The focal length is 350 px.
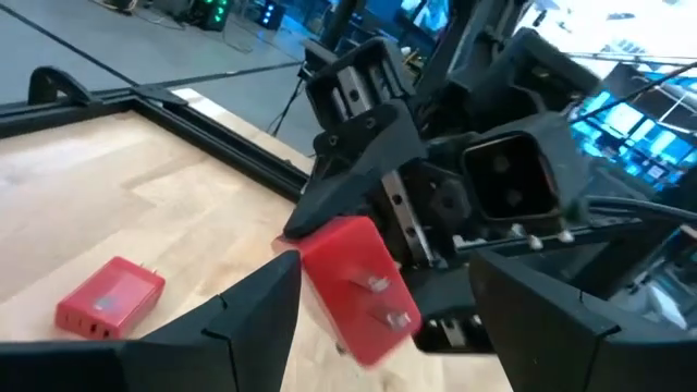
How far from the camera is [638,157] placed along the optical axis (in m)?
3.887

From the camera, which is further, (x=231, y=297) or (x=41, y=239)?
(x=41, y=239)

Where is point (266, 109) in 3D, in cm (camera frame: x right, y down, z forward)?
(-79.5, -84.4, 329.1)

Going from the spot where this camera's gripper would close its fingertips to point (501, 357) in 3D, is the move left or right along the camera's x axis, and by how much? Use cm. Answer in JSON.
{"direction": "right", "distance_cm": 2.8}

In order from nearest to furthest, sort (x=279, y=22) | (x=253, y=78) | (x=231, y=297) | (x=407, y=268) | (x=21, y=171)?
(x=231, y=297) → (x=407, y=268) → (x=21, y=171) → (x=253, y=78) → (x=279, y=22)

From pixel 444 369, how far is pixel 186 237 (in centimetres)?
32.8

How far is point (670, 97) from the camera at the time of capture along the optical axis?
3.745 metres

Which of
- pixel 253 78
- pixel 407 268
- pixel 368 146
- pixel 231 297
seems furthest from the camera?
pixel 253 78

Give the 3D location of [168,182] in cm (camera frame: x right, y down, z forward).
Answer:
(-22.6, -2.2, 43.4)

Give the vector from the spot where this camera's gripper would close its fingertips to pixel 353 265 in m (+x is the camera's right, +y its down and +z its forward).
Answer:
(-0.009, 0.003, 0.010)

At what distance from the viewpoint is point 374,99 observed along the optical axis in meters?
0.190

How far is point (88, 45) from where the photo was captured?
2643 millimetres

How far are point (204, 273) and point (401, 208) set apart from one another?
0.245 m

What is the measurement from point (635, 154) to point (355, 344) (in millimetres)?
4971

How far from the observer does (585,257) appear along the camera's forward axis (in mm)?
530

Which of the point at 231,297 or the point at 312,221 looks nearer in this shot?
the point at 231,297

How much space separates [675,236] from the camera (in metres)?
0.469

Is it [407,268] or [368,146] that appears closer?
[368,146]

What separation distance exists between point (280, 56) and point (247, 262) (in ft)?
16.056

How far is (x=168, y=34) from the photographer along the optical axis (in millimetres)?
3691

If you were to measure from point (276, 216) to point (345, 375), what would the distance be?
9.20 inches

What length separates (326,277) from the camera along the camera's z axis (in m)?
0.117

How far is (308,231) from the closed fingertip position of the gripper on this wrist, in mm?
37

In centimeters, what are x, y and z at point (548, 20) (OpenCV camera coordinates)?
(231.3, -211.0, 409.9)

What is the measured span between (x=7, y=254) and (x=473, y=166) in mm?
349

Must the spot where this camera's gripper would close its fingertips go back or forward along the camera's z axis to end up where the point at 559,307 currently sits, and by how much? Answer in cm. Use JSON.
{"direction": "back", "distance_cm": 4.2}

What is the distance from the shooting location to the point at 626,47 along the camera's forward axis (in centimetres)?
391.3
